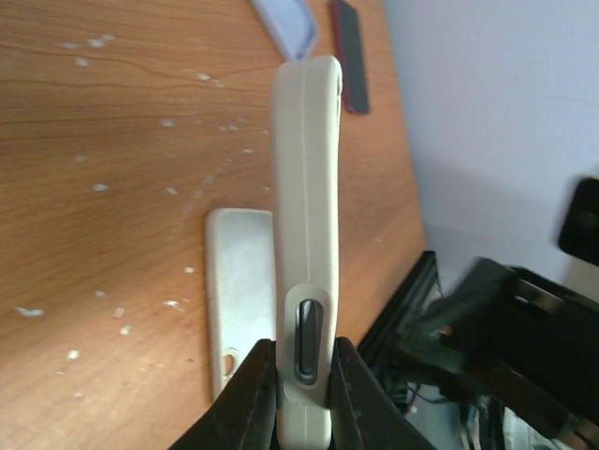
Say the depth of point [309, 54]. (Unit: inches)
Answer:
16.2 in
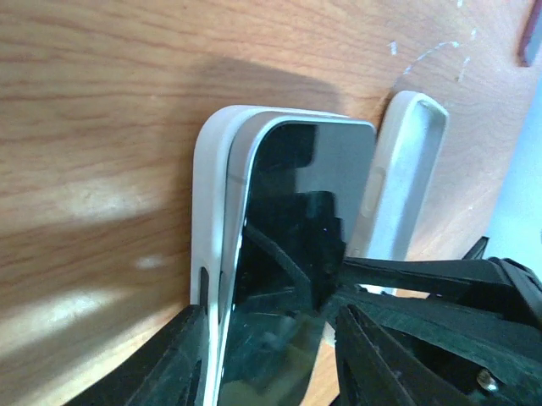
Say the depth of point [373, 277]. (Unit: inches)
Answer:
6.0 in
